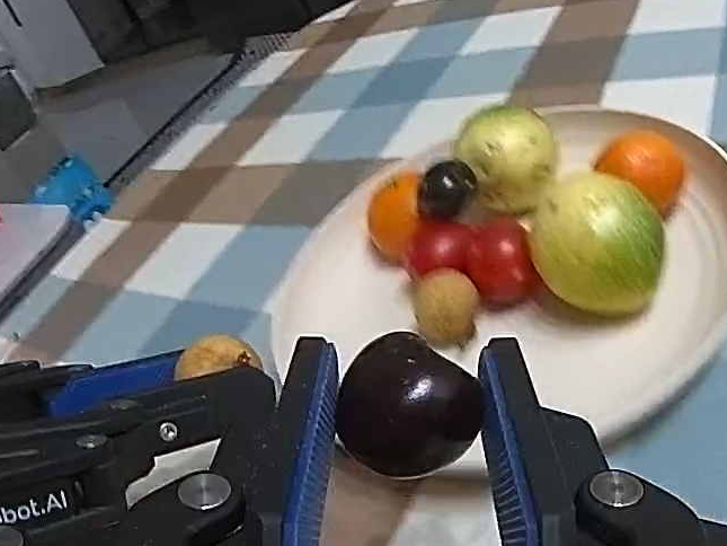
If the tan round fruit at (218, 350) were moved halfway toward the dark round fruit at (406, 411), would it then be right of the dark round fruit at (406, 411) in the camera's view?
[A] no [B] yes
A
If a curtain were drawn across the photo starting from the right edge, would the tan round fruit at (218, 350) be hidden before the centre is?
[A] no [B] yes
A
